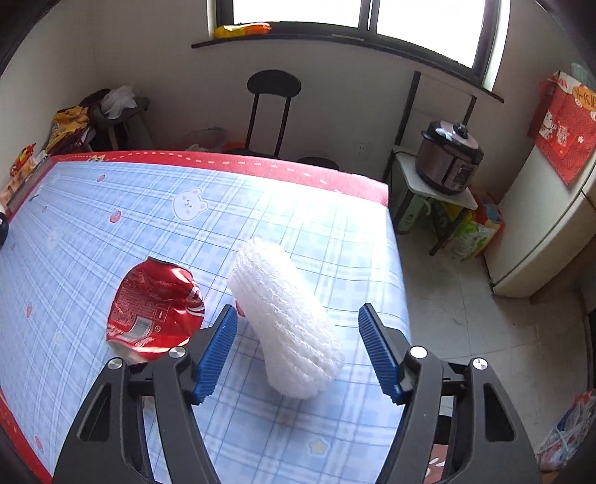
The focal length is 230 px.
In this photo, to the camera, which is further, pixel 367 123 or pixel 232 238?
pixel 367 123

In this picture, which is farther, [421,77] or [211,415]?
[421,77]

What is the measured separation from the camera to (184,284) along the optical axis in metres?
0.176

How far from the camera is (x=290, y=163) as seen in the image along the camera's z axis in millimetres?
356

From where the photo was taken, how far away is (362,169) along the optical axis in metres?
1.232

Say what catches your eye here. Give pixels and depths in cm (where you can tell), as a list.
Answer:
- crushed red drink can (154, 309): 17.2 cm
- table (111, 231): 26.5 cm
- white foam net sleeve (285, 320)

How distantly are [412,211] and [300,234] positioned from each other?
1040 mm

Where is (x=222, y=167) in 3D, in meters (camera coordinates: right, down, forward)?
(-0.122, -0.132, 0.347)

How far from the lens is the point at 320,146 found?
1151 mm

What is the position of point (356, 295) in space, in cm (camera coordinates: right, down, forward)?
(5.9, 4.7, 21.9)

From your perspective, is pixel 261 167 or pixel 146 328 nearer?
pixel 146 328

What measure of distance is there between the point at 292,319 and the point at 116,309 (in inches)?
6.83

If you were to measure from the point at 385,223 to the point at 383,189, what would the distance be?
0.240 feet

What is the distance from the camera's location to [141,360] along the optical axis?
131 millimetres

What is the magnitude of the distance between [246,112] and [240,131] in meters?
0.119

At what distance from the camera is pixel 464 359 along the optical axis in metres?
0.805

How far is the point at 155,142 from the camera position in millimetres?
1156

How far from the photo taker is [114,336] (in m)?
0.138
